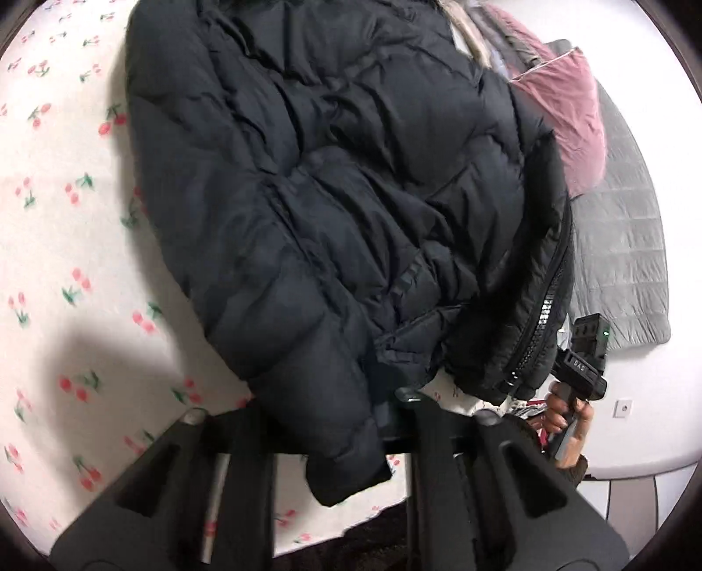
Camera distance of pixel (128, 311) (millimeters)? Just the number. 97
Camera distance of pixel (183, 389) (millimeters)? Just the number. 107
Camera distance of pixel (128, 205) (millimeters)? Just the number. 96
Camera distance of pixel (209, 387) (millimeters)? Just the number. 113
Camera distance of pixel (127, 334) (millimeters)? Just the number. 95
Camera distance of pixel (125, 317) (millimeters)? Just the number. 95
